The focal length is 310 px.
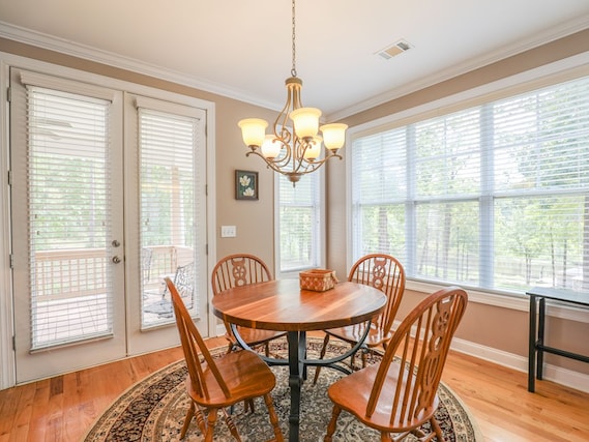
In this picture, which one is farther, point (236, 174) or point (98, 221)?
point (236, 174)

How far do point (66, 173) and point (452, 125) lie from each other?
11.2 ft

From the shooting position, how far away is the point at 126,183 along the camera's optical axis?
284cm

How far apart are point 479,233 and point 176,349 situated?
3.03m

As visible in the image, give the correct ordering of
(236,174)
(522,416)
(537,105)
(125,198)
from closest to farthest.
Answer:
(522,416) → (537,105) → (125,198) → (236,174)

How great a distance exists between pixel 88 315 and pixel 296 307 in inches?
79.8

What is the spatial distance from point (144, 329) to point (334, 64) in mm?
2982

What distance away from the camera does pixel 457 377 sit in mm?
2412

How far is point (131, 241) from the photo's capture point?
2.86 meters

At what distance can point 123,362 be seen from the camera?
109 inches

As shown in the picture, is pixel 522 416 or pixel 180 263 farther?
pixel 180 263

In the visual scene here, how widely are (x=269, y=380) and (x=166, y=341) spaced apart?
1.90 metres

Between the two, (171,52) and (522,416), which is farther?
(171,52)

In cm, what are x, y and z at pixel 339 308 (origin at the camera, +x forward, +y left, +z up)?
(163, -24, -46)

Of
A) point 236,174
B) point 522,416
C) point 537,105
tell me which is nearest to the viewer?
point 522,416

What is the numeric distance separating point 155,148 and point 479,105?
2.98 m

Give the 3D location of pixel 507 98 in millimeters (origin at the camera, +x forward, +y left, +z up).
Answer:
(2543, -1787, 1023)

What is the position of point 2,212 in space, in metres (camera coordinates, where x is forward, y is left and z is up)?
(2.37, 2.12, 0.06)

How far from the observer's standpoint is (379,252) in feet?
11.9

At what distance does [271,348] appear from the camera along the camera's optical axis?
3.05m

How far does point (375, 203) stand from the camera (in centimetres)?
368

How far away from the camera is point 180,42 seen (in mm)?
2529

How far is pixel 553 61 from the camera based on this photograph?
2.30 meters
